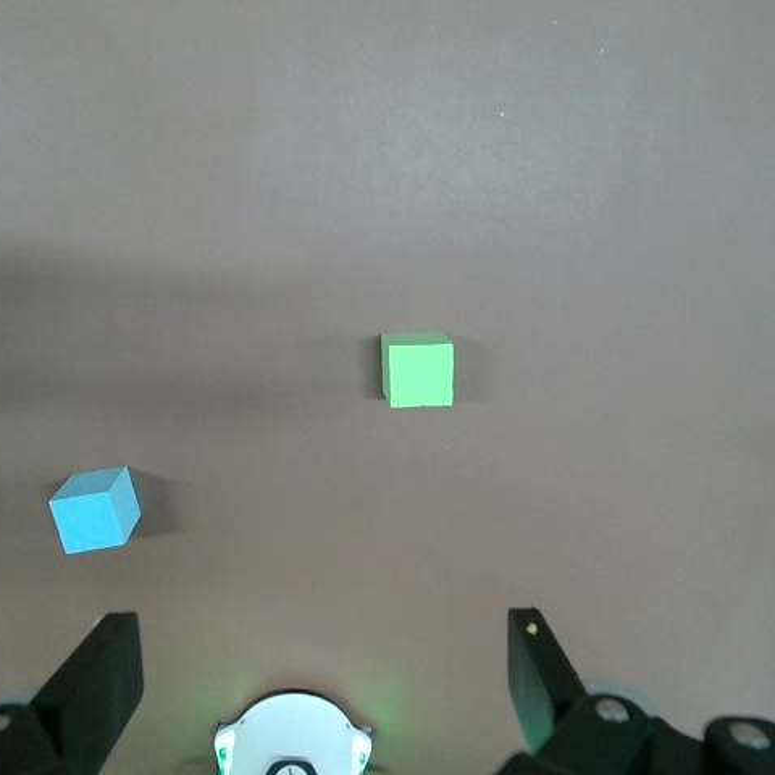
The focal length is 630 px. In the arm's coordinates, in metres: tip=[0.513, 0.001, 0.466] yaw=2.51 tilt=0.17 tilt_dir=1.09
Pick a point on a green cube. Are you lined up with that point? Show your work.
Green cube: at (415, 359)
Spot straight below the gripper: (338, 318)
Offset right in the image: about 0.069 m
Offset up in the image: about -0.029 m
Image right, in the arm's axes = (cos(yaw), sin(yaw)) = (cos(2.51), sin(2.51)) = (-0.807, 0.590)
Image up, in the arm's axes = (-sin(yaw), cos(yaw)) = (-0.590, -0.807)
Move = offset right * image right + offset up * image up = 0.069 * (-0.807, 0.590) + (-0.029) * (-0.590, -0.807) = (-0.039, 0.064) m
New position = tip + move = (0.513, 0.001) + (-0.039, 0.064) = (0.474, 0.065) m
Distance to move = sqrt((-0.039)^2 + 0.064^2) = 0.075 m
Lined up (within 0.02 m)? 0.075 >= 0.02, so no
